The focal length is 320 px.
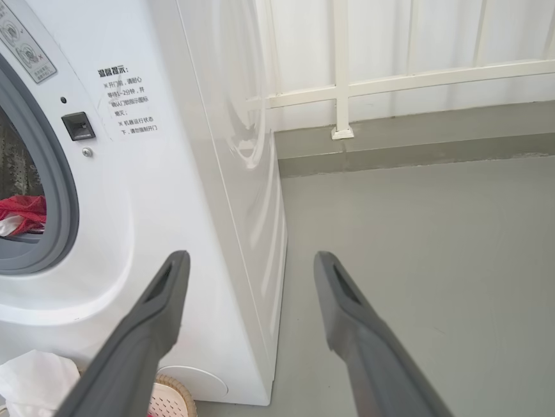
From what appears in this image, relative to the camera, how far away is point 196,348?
38.8 centimetres

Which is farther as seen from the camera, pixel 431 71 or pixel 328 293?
pixel 431 71

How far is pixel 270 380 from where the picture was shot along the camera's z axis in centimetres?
47.8

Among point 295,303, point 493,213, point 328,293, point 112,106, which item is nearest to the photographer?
point 328,293

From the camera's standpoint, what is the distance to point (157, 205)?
267 millimetres

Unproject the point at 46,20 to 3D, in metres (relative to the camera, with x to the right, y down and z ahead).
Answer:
(-0.150, -0.123, 0.194)

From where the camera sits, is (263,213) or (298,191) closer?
(263,213)

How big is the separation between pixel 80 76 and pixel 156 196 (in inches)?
4.04

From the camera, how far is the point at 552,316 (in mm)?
581

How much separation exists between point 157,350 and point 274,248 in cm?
53.0

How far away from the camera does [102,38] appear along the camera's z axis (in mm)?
199

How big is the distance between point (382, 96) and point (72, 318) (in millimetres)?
1251

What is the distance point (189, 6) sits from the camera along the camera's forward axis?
24.9 cm

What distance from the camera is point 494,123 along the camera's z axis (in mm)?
1120

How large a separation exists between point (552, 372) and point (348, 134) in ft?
2.899

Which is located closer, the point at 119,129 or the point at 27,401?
the point at 119,129

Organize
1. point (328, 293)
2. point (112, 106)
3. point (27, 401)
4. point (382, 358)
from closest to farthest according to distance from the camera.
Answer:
point (382, 358), point (328, 293), point (112, 106), point (27, 401)

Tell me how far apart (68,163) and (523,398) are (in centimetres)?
67.6

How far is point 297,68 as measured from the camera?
116.8cm

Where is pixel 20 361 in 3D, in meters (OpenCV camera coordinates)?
(-0.348, 0.207, 0.366)

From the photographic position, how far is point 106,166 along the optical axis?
27.0cm

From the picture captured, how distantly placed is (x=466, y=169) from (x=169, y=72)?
41.57 inches

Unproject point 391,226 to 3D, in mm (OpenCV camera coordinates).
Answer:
(294, 50, 857)
